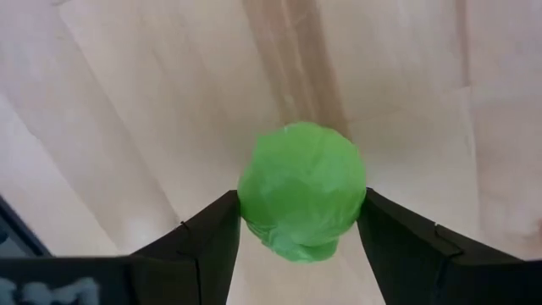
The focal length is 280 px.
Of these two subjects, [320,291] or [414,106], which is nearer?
[414,106]

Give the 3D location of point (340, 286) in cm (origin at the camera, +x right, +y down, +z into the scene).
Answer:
(3.2, 6.2, 12.7)

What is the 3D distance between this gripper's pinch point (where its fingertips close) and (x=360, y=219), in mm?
25

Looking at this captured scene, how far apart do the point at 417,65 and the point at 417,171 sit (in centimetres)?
3.6

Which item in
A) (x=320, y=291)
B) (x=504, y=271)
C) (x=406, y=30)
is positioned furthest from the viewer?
(x=320, y=291)

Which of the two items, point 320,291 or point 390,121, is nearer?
point 390,121

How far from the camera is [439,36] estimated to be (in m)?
0.071

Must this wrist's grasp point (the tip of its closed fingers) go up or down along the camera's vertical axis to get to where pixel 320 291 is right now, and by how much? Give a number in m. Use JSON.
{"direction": "down", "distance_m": 0.047}

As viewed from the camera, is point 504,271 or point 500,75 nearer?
point 504,271

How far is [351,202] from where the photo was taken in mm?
90

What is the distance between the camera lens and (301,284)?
0.130m

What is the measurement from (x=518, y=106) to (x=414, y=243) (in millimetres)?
53

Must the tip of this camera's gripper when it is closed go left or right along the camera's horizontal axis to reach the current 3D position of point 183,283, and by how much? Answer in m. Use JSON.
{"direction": "left", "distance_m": 0.028}

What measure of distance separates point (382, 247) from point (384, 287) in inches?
0.49

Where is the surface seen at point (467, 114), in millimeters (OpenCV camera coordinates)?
(59, -12, 81)

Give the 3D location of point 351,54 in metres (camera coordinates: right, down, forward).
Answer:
(0.023, -0.029, 0.079)

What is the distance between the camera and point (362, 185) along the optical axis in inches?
3.64

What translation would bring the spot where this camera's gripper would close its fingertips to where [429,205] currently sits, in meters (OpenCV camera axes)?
(0.047, 0.000, -0.010)

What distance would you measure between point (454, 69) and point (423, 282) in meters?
0.057

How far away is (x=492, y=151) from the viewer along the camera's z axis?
8.8cm

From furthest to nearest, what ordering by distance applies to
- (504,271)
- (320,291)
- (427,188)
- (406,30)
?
(320,291), (427,188), (406,30), (504,271)

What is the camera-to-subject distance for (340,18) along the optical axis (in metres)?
0.075

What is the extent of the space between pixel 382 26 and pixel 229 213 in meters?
0.068

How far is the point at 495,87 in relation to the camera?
7.7 centimetres

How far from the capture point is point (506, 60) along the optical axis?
74 millimetres

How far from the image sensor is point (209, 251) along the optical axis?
0.220ft
